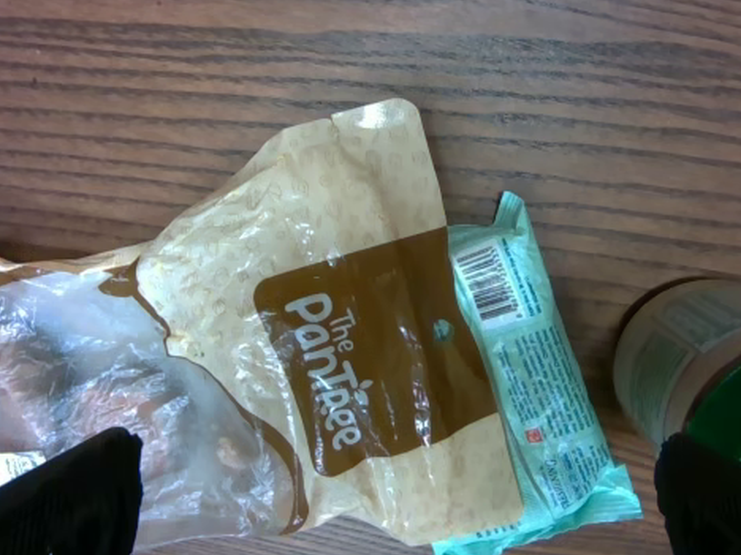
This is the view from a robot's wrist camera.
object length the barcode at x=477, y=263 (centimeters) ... 2.7
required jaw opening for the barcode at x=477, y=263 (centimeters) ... 1.4
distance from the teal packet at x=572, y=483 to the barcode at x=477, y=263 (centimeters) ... 8.8
